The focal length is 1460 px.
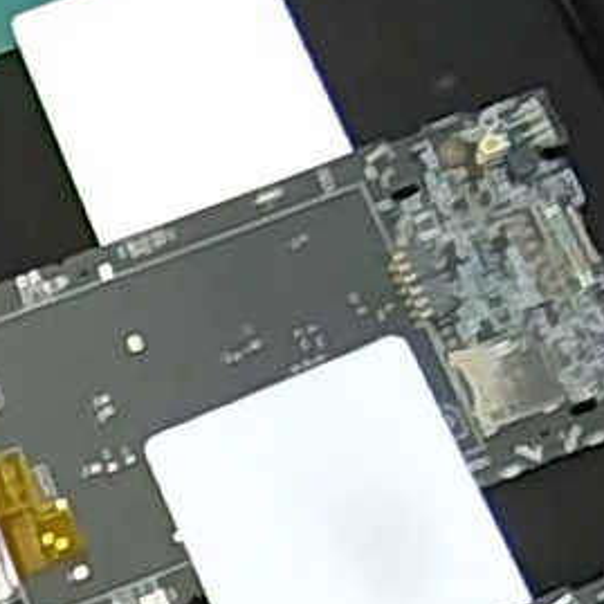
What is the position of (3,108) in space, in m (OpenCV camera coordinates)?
(-0.063, -0.041, 0.311)

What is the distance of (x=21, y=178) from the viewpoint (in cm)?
31.4

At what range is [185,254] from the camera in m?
0.291

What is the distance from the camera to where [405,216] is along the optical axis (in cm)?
29.6

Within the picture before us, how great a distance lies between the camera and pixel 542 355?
287 millimetres

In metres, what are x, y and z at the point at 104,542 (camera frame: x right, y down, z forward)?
(-0.037, 0.045, 0.269)

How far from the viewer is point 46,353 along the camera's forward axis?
0.282 m

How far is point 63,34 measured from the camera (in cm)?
31.3

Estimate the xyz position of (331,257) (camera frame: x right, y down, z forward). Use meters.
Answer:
(0.006, -0.009, 0.292)

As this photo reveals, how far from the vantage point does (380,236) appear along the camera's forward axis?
0.294 metres

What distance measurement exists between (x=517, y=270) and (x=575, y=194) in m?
0.020

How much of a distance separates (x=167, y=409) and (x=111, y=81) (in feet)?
0.258

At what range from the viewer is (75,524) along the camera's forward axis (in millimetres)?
269

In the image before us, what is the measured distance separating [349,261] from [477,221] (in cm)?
2.7

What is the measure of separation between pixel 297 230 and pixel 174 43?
0.054 metres

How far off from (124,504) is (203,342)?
3.5cm

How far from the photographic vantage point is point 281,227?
0.294 m
